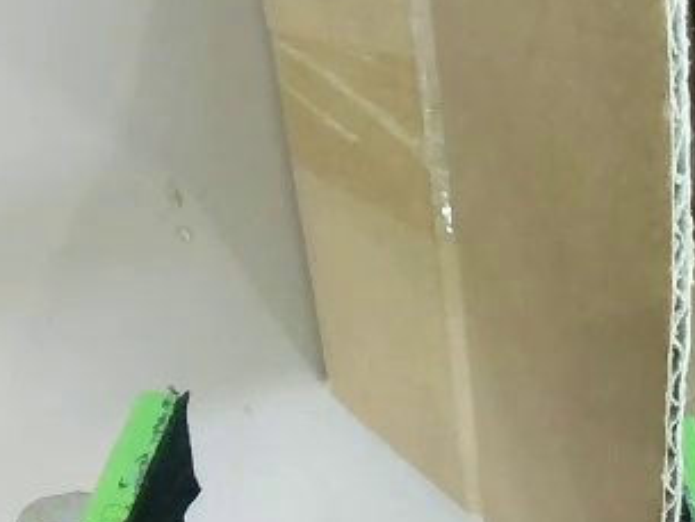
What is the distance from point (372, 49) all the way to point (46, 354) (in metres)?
0.161

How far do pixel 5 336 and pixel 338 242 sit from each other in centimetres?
11.8

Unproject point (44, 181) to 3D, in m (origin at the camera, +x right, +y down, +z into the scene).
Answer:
(-0.099, -0.025, 0.258)

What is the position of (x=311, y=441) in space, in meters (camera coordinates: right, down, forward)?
(-0.015, 0.075, 0.337)

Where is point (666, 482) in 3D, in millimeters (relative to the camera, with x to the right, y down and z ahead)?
(40, 28, 97)

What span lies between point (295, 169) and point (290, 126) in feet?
0.052

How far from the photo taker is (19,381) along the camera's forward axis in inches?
10.69

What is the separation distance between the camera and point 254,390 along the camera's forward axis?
0.318 m

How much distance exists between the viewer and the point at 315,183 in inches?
10.67

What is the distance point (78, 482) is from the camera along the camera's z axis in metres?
0.291

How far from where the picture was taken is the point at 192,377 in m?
0.303

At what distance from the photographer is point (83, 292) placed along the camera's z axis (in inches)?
10.79

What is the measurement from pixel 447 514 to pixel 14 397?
21.4 centimetres

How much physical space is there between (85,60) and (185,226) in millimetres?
68

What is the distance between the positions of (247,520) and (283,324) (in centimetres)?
8.8

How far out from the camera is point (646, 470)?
10.0cm

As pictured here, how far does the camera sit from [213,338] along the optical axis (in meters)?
0.303

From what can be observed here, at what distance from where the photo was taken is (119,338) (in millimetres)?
285
